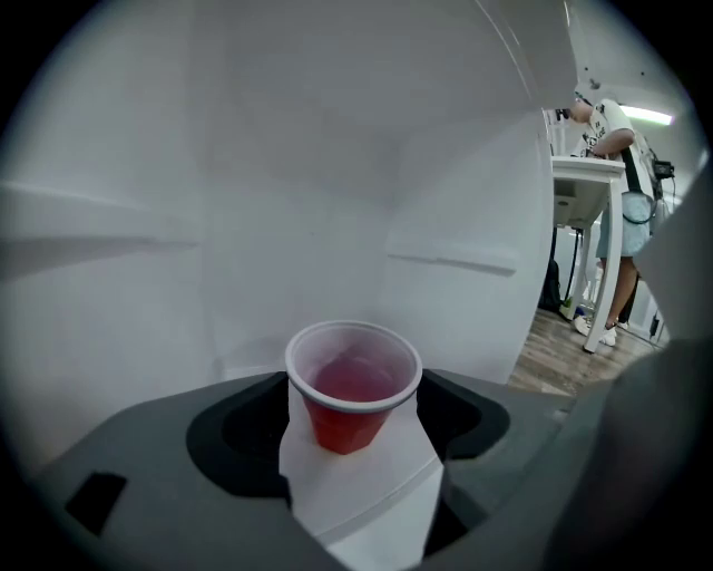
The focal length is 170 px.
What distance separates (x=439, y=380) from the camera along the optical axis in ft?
0.219

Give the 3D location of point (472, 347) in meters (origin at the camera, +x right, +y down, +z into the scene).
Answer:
(0.112, 0.060, 0.138)

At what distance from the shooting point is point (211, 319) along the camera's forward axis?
0.123m

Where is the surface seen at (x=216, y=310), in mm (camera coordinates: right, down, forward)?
(-125, 23, 124)

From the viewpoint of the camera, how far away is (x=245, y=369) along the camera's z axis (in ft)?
0.487

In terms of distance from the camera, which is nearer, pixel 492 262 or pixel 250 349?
pixel 492 262

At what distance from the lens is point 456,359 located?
0.151 meters

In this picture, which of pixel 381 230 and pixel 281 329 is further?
pixel 381 230

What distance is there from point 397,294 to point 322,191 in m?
0.143

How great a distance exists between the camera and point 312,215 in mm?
151

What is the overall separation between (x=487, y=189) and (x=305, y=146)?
0.169 m

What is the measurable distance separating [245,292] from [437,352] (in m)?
0.203

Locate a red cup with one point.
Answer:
(353, 385)

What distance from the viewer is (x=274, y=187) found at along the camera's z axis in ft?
0.415

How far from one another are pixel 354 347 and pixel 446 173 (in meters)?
0.181

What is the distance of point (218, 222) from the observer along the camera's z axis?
111mm

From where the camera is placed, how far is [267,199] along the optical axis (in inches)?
4.98

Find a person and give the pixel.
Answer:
(618,146)

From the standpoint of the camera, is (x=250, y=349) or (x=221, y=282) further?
(x=250, y=349)
